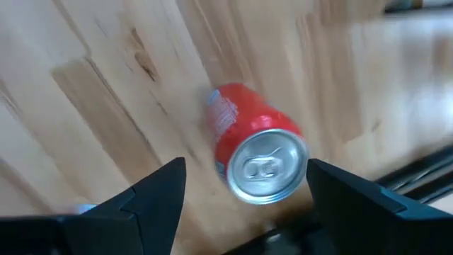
Verify: TCP axis passes within 30 millimetres of the red canned beverage.
Yes
How far forward of the tool tip is the red canned beverage, along the tool axis? Answer in millimeters. Roughly is fine. Say it as you would aloud.
Thirty-three millimetres
